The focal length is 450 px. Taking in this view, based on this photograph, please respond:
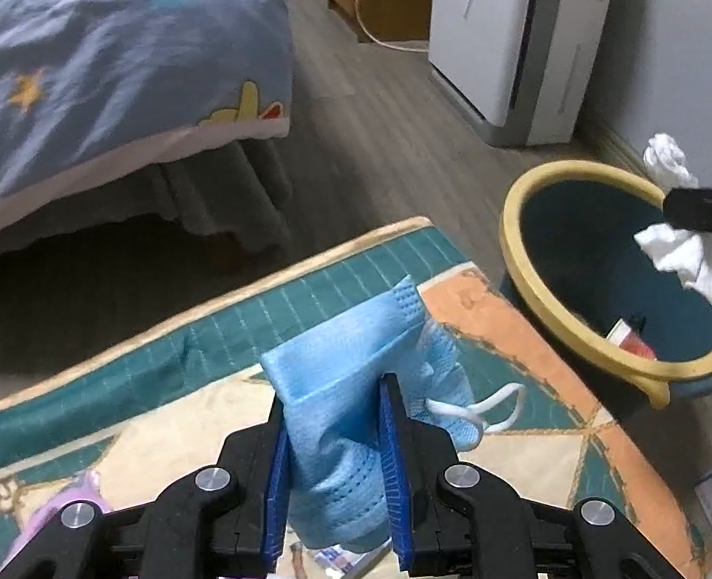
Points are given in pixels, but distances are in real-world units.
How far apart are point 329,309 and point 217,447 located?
0.130 meters

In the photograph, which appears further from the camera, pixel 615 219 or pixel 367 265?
pixel 615 219

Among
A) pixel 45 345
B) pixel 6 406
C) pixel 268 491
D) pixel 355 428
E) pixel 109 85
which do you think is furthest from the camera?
pixel 45 345

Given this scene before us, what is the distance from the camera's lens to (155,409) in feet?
0.930

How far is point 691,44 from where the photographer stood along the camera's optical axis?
56.1 cm

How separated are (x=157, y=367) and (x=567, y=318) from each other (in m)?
0.296

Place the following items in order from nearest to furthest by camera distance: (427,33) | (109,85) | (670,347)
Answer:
(109,85) < (670,347) < (427,33)

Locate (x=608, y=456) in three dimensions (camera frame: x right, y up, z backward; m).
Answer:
(0.176, -0.116, -0.261)

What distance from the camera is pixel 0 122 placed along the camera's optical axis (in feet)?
1.116

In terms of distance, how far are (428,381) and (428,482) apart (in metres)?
0.067

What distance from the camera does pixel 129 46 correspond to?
1.070 ft

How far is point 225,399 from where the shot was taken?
0.292 metres

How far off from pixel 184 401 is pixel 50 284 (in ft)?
1.763

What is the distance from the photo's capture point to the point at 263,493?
0.072 meters

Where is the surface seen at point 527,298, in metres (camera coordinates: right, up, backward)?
(0.129, -0.007, -0.321)

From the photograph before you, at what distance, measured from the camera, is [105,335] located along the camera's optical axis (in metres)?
0.585

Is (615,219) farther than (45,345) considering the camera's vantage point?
No

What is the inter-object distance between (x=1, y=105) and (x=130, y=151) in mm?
172

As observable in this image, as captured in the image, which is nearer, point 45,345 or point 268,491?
point 268,491

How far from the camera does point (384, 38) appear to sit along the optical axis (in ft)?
4.173

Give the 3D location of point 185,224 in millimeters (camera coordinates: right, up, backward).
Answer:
(-206, 78, -512)

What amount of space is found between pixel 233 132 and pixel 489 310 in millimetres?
274

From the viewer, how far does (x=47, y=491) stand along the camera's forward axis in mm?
235
